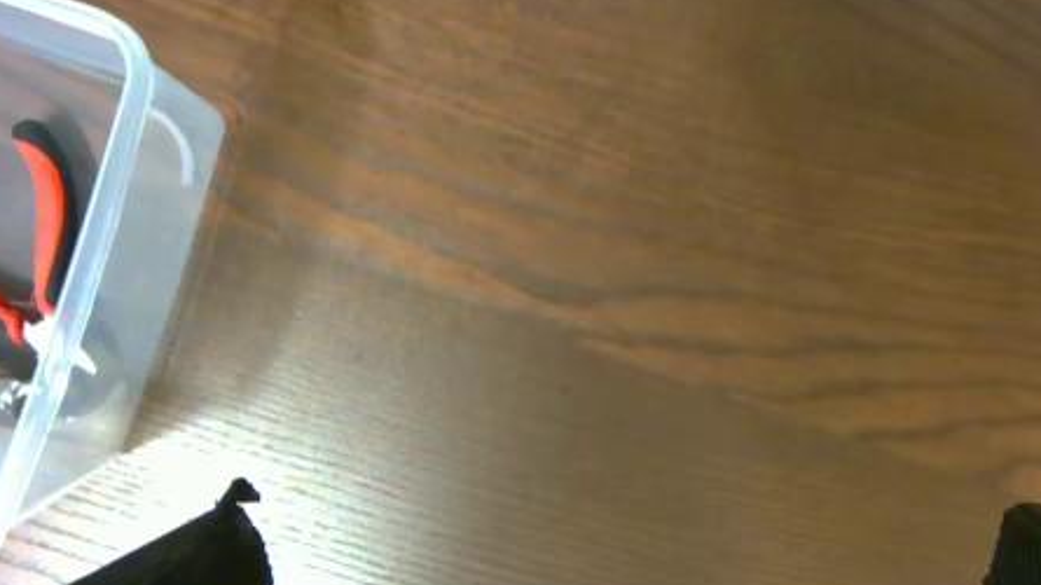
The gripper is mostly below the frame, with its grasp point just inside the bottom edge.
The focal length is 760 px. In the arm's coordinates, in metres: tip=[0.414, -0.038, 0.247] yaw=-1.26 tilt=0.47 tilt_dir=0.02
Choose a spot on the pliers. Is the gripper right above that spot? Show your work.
Pliers: at (29, 324)
Spot straight below the gripper: (545, 375)
Gap right in the picture ≈ -0.215 m
Gap up in the picture ≈ 0.024 m
Picture right, in the arm's axes = (cos(yaw), sin(yaw)) = (cos(-1.26), sin(-1.26)) = (0.306, -0.952)
Picture up, in the arm's axes = (-sin(yaw), cos(yaw)) = (0.952, 0.306)
Move = gap right × picture right + gap up × picture up = -0.215 × (0.306, -0.952) + 0.024 × (0.952, 0.306) = (-0.043, 0.212) m
Target = tip + move = (0.414, -0.038) + (-0.043, 0.212) = (0.371, 0.174) m
Distance to move = √((-0.043)² + 0.212²) = 0.216 m
Lined up (within 0.02 m)? 0.216 ≥ 0.02, so no
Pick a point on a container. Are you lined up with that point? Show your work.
Container: at (3, 54)
Spot straight below the gripper: (545, 375)
Gap right in the picture ≈ -0.229 m
Gap up in the picture ≈ 0.137 m
Picture right, in the arm's axes = (cos(yaw), sin(yaw)) = (cos(-1.26), sin(-1.26)) = (0.306, -0.952)
Picture up, in the arm's axes = (-sin(yaw), cos(yaw)) = (0.952, 0.306)
Move = gap right × picture right + gap up × picture up = -0.229 × (0.306, -0.952) + 0.137 × (0.952, 0.306) = (0.060, 0.260) m
Target = tip + move = (0.414, -0.038) + (0.060, 0.260) = (0.474, 0.222) m
Distance to move = √(0.060² + 0.260²) = 0.267 m
Lined up (within 0.02 m)? 0.267 ≥ 0.02, so no
